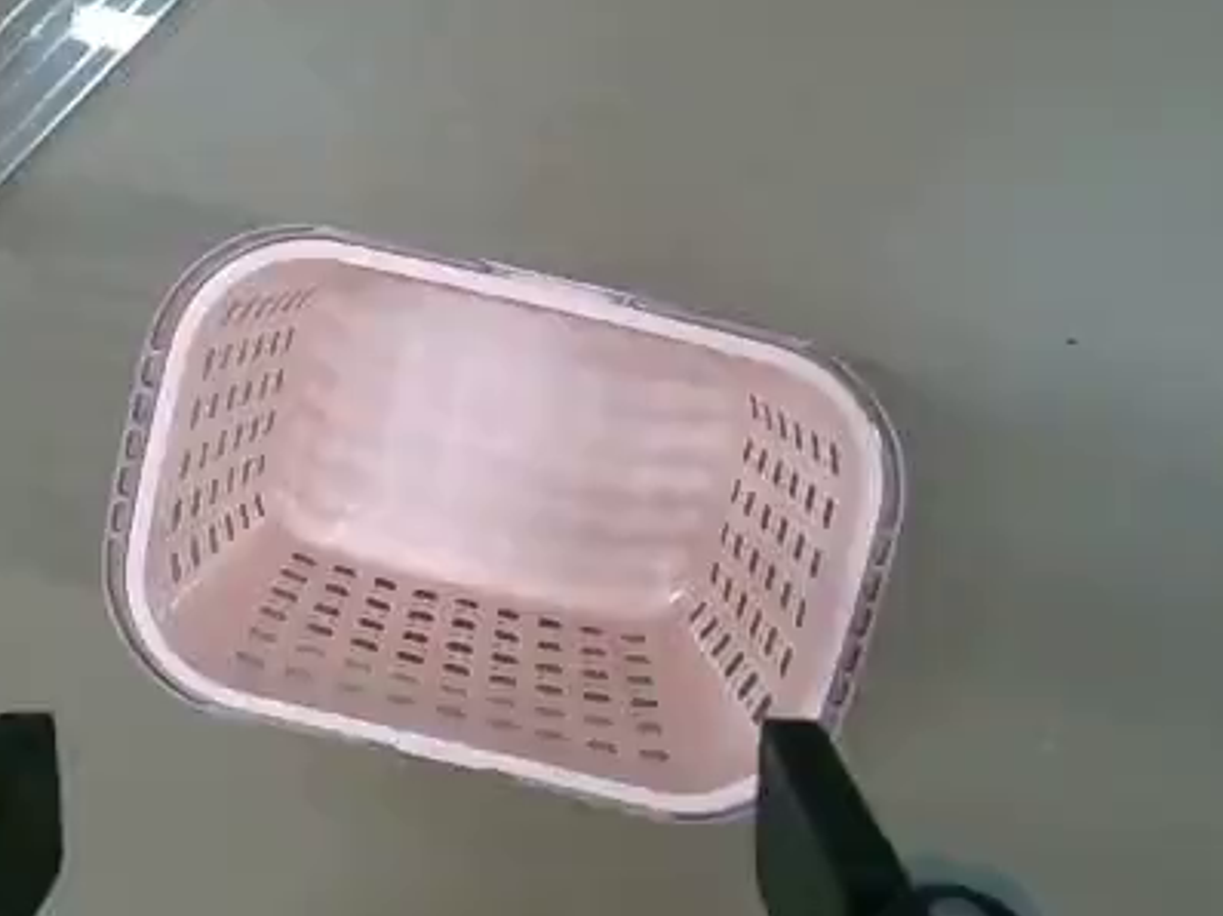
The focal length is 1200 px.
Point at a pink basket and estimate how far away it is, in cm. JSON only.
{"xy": [539, 530], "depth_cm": 63.7}
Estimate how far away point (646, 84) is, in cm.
61.5
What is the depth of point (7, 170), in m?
0.63
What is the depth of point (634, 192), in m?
0.62
